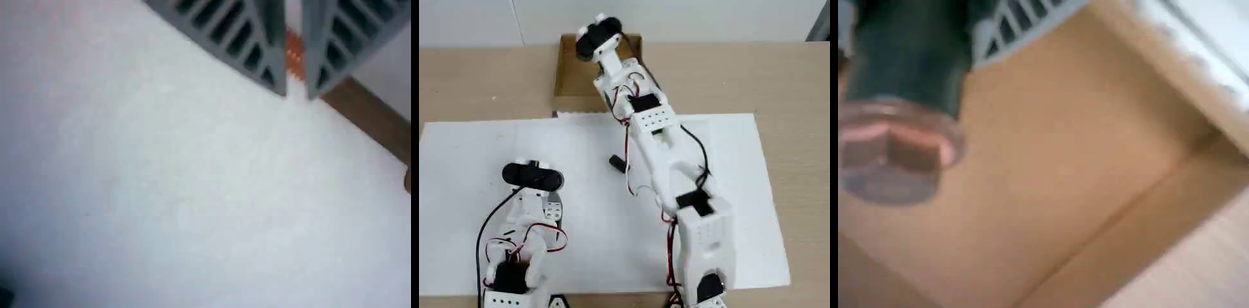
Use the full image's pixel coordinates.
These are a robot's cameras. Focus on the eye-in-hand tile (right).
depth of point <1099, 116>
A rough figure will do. 160 millimetres
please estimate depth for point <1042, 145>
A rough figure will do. 167 millimetres
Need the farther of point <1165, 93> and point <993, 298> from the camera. point <993, 298>
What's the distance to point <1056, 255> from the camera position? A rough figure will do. 185 millimetres
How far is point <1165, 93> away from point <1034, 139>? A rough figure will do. 74 millimetres
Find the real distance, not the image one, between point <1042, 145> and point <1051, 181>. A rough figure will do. 23 millimetres
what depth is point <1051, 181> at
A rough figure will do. 172 millimetres
